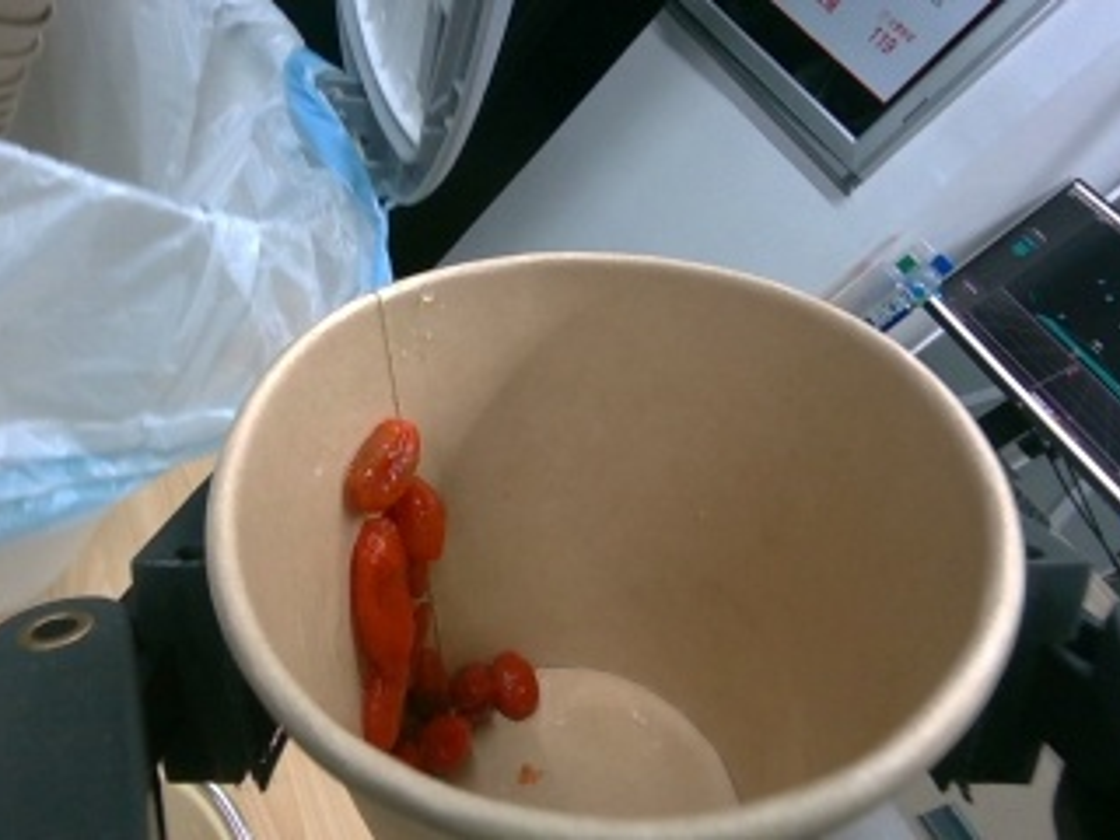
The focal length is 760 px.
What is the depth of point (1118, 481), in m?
1.389
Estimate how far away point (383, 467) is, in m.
0.097
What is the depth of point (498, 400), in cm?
11.3
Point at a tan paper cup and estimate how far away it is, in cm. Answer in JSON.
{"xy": [733, 544], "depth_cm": 11.3}
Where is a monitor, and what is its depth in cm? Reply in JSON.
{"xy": [1107, 341], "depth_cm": 142.8}
